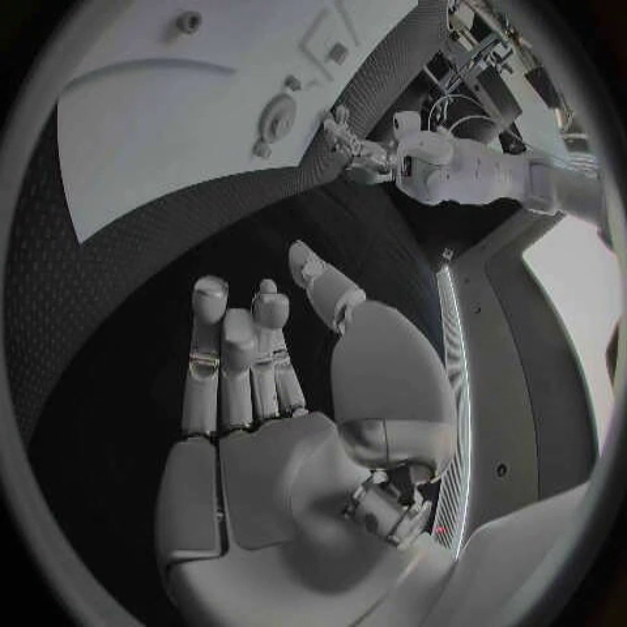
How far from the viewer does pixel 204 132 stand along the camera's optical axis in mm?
120

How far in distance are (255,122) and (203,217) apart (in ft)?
0.427

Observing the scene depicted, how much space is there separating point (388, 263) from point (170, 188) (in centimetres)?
176.7

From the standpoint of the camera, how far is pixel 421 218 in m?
2.442

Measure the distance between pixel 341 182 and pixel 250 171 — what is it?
1569mm

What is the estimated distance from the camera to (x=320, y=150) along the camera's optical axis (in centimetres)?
37.6

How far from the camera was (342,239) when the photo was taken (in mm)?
1243

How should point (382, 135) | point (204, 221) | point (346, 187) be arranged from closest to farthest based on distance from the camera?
point (204, 221) → point (382, 135) → point (346, 187)

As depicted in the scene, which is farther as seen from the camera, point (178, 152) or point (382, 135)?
point (382, 135)

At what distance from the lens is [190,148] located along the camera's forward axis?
0.120m

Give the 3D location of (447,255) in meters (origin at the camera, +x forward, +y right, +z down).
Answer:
(2.547, 2.519, -0.831)

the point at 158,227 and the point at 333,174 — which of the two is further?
the point at 333,174

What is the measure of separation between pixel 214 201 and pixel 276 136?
0.377 ft

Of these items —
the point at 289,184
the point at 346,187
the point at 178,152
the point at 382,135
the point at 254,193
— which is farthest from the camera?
the point at 346,187

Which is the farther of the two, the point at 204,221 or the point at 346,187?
the point at 346,187

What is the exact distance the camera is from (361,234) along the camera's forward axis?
1.435 m

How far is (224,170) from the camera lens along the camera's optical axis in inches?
7.30

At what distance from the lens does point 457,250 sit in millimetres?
2422

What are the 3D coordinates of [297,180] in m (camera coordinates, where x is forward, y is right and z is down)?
(0.410, -0.029, -0.274)

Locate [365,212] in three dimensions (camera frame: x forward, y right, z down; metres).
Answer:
(1.620, 0.573, -0.813)

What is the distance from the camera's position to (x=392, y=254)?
172.8 centimetres

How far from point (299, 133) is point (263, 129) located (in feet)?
0.369

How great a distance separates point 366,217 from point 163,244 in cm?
175.5
